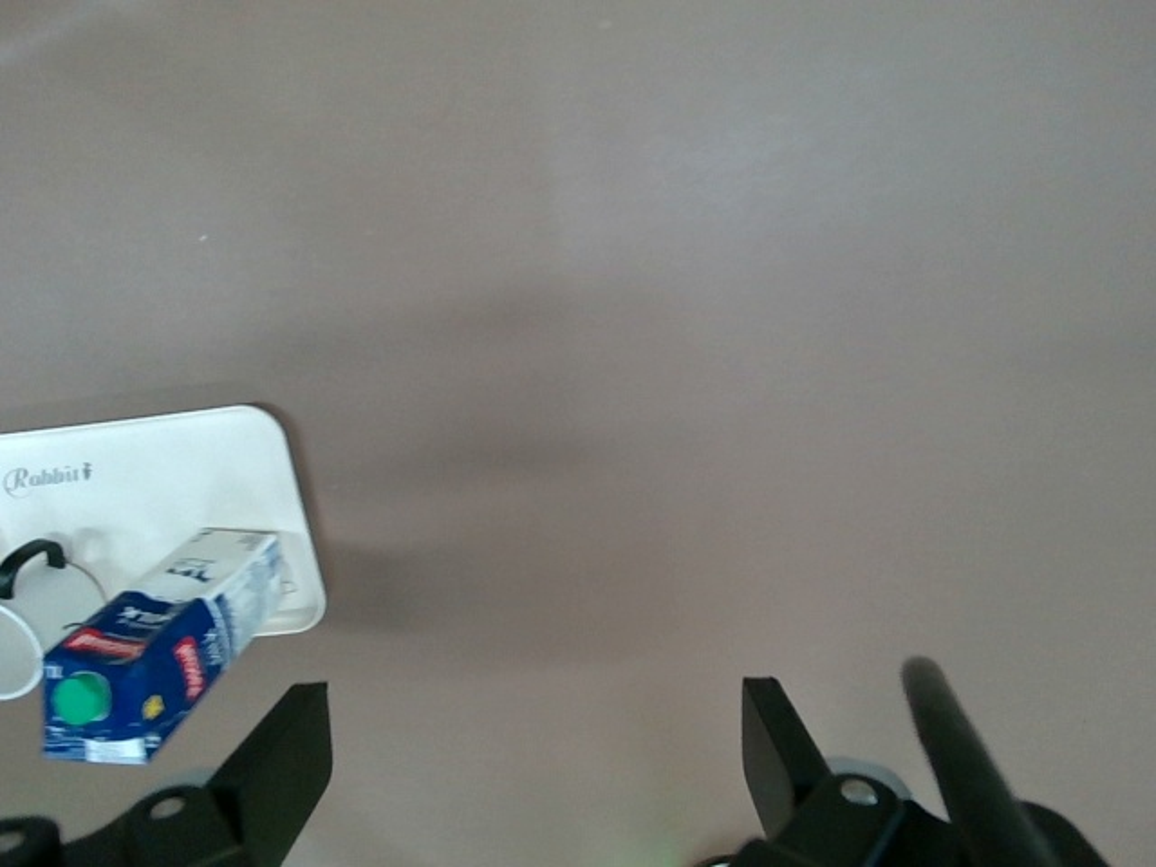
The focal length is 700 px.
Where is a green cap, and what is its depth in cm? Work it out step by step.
Pixel: (82, 699)
Edges: (75, 674), (88, 721)
Size in the image = √((88 − 75)² + (721 − 674)²) = 49 px
True size ≈ 3.1 cm
Distance = focal length × true size / size in the image = 700 × 3.1 / 49 = 44.3 cm
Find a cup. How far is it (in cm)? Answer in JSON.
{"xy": [55, 596], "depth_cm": 61.0}
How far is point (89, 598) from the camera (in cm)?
64.0
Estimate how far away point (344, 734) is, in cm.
69.5
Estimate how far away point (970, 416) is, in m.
0.572
